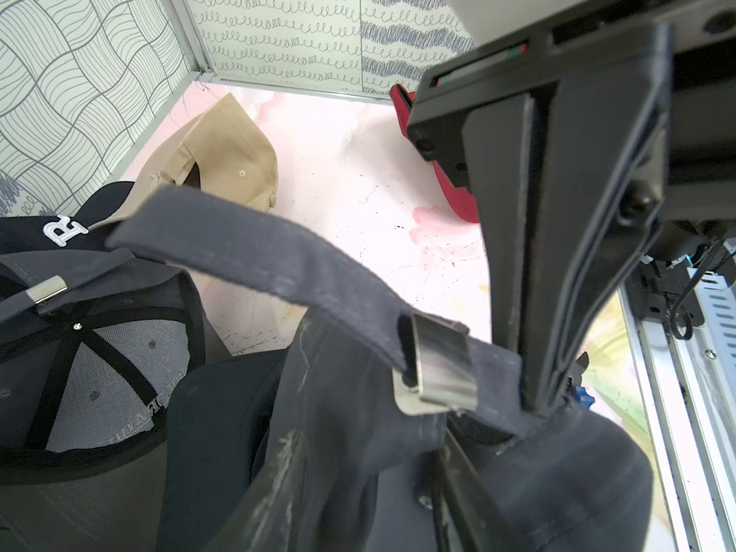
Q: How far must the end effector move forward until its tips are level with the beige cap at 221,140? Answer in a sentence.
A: The remaining forward travel before the fingers are even with the beige cap at 221,140 is 369 mm.
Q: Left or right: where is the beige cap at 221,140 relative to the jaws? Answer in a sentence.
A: The side of the gripper that the beige cap at 221,140 is on is the left.
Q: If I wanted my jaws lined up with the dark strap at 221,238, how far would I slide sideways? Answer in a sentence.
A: Laterally, the dark strap at 221,238 lies away from the gripper tips by 27 mm left.
